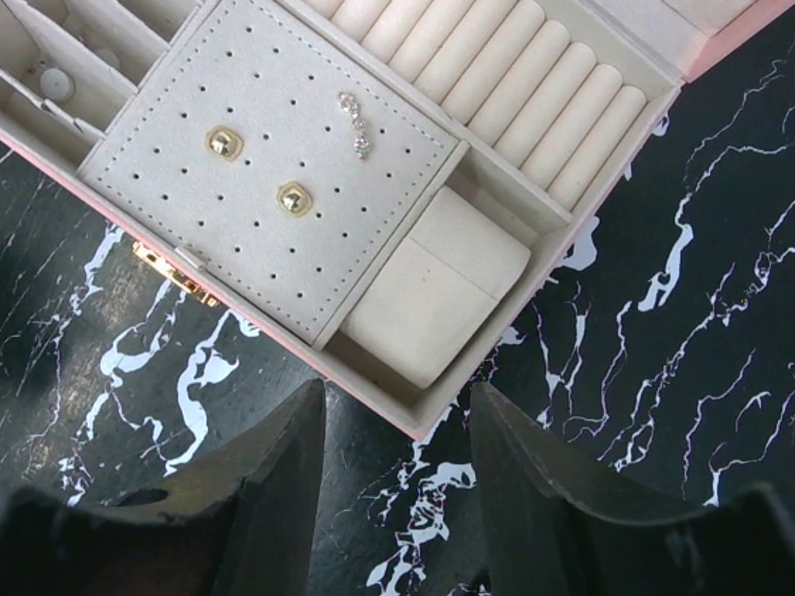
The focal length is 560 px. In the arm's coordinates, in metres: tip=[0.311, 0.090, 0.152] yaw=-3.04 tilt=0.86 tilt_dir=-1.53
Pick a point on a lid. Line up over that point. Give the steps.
Lid: pixel (691, 20)
Where the gripper would land: (387, 366)
Error right in the image ~ 0.115 m
Error up in the image ~ 0.131 m
Image right, in the arm's axes = (cos(yaw), sin(yaw)) = (cos(-3.04), sin(-3.04)) = (-0.995, -0.101)
Image up, in the arm's axes = (-sin(yaw), cos(yaw)) = (0.101, -0.995)
Move = error right * image right + error up * image up = 0.115 * (-0.995, -0.101) + 0.131 * (0.101, -0.995) = (-0.101, -0.142) m
Goal = tip + move = (0.311, 0.090) + (-0.101, -0.142) = (0.210, -0.052) m
Distance to move = sqrt((-0.101)**2 + (-0.142)**2) = 0.174 m
Lined up to begin with (within 0.02 m)? 0.174 >= 0.02, so no
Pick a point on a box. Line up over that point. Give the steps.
Box: pixel (122, 37)
Where the gripper would land: (387, 366)
Error right in the image ~ -0.104 m
Error up in the image ~ 0.131 m
Image right, in the arm's axes = (cos(yaw), sin(yaw)) = (cos(-3.04), sin(-3.04)) = (-0.995, -0.101)
Image up, in the arm's axes = (-sin(yaw), cos(yaw)) = (0.101, -0.995)
Move = error right * image right + error up * image up = -0.104 * (-0.995, -0.101) + 0.131 * (0.101, -0.995) = (0.117, -0.120) m
Goal = tip + move = (0.311, 0.090) + (0.117, -0.120) = (0.428, -0.030) m
Distance to move = sqrt(0.117**2 + (-0.120)**2) = 0.168 m
Lined up to begin with (within 0.02 m)? 0.168 >= 0.02, so no
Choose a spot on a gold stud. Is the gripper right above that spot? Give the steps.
Gold stud: pixel (222, 140)
Where the gripper would land: (387, 366)
Error right in the image ~ -0.061 m
Error up in the image ~ 0.086 m
Image right, in the arm's axes = (cos(yaw), sin(yaw)) = (cos(-3.04), sin(-3.04)) = (-0.995, -0.101)
Image up, in the arm's axes = (-sin(yaw), cos(yaw)) = (0.101, -0.995)
Move = error right * image right + error up * image up = -0.061 * (-0.995, -0.101) + 0.086 * (0.101, -0.995) = (0.069, -0.079) m
Goal = tip + move = (0.311, 0.090) + (0.069, -0.079) = (0.380, 0.011) m
Distance to move = sqrt(0.069**2 + (-0.079)**2) = 0.105 m
Lined up (within 0.02 m)? 0.105 >= 0.02, so no
